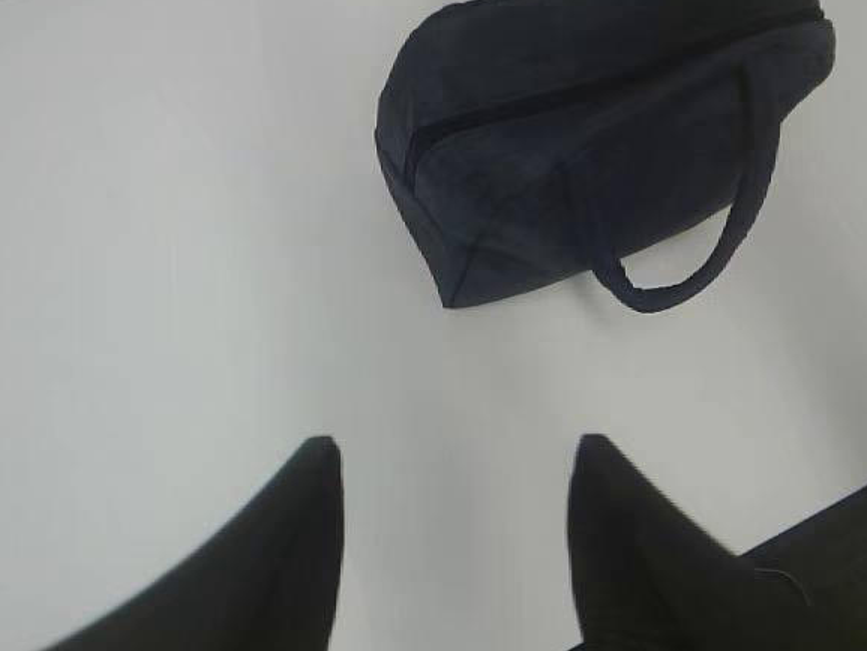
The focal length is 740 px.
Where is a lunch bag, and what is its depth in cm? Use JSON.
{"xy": [594, 140], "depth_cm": 33.9}
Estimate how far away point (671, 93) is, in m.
0.360
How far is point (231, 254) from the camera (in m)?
0.498
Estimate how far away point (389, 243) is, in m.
0.506
